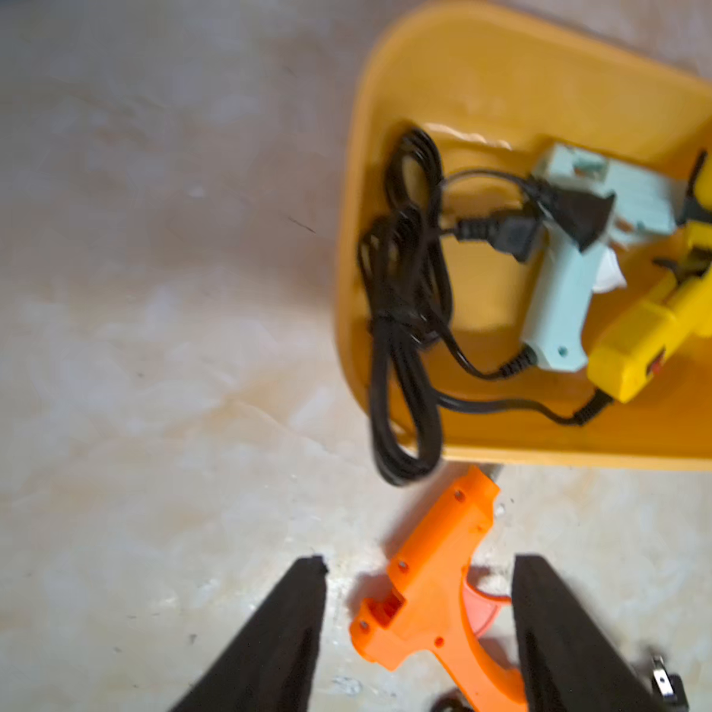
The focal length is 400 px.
What lateral correction lines the TCP up with the orange glue gun near 432,614? [cm] Answer: 0.8 cm to the right or so.
Along the approach direction, how far must the gripper still advance to reach the orange glue gun near 432,614? [cm] Answer: Something like 6.1 cm.
Which direction along the image's vertical axis must the gripper shift to point at the orange glue gun near 432,614? Answer: Down.
